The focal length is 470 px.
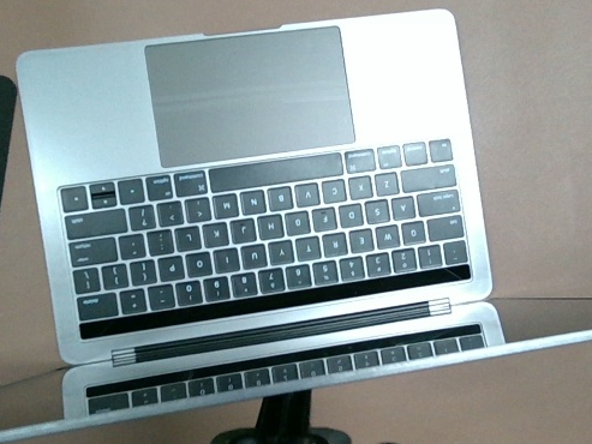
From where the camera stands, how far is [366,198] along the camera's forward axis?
324 mm

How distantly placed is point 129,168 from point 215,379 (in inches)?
5.99

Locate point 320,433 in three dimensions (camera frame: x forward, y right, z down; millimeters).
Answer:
(130, 7, 60)

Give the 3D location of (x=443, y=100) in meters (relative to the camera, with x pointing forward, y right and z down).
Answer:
(0.328, 0.105, -0.087)

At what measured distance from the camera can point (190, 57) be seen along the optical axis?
1.056 feet

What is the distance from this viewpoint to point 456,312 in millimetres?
322

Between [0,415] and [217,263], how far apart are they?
0.496ft

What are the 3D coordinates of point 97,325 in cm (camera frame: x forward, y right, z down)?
(31.5, -13.2, 7.0)

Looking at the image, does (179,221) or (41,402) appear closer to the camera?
(41,402)

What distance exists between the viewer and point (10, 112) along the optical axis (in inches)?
12.72

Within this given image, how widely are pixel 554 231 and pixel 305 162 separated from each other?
0.190m

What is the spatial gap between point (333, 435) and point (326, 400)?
7.99 inches

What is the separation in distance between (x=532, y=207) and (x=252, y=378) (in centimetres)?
23.4

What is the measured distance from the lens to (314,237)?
0.320 metres

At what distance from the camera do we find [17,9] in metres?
0.325

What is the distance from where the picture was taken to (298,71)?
325 mm

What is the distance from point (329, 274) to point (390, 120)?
0.116 meters

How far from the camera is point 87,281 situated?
31.5 centimetres

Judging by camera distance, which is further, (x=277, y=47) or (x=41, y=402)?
(x=277, y=47)

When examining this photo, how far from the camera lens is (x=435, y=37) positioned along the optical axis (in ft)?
1.081
